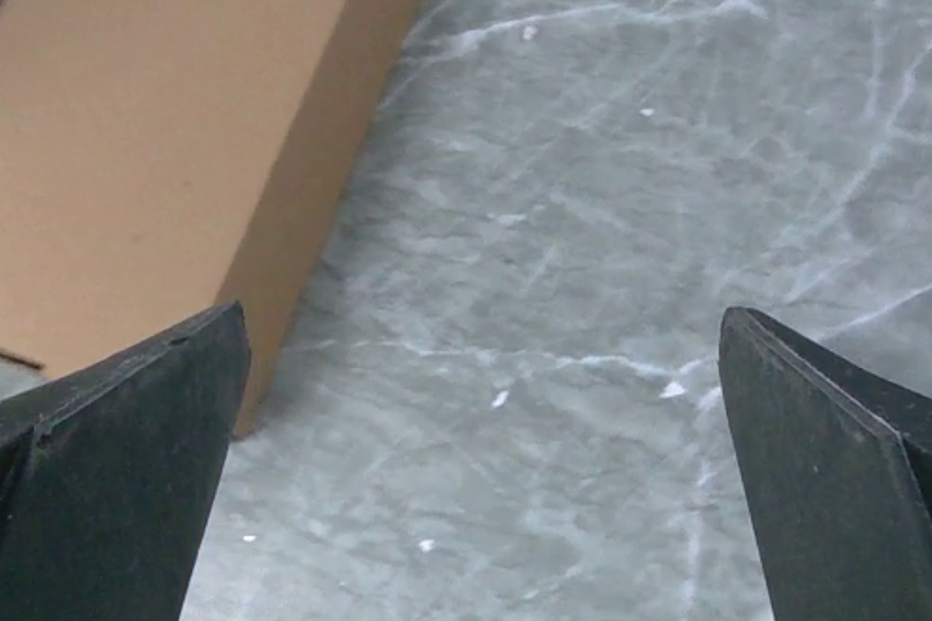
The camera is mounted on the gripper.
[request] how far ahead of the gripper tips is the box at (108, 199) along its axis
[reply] 15.4 cm
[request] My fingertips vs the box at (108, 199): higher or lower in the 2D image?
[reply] lower
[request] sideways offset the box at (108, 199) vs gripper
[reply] 17.1 cm to the left
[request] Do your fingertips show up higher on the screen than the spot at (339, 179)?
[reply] no
